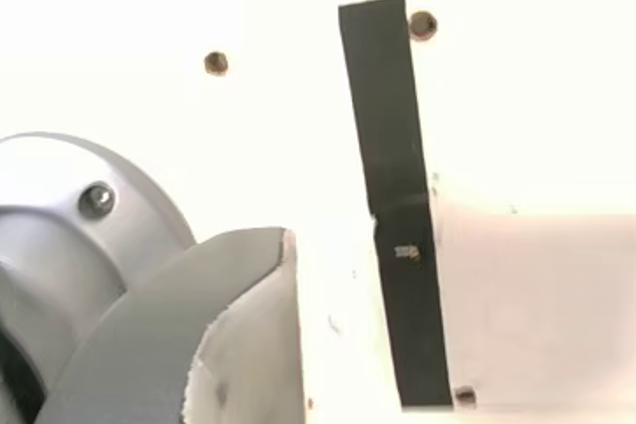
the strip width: 2 centimeters
